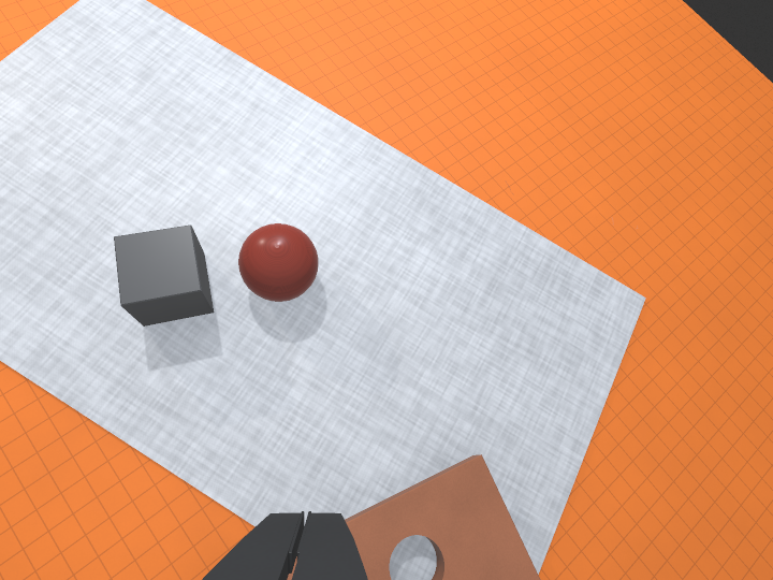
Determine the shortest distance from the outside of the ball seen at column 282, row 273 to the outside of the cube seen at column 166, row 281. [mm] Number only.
19

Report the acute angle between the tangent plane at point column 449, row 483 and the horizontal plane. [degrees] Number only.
0

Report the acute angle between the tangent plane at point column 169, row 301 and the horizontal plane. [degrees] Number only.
88

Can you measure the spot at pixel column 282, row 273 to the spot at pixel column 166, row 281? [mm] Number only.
56

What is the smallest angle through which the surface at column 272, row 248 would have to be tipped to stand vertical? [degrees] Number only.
83

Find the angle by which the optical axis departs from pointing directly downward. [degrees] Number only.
22

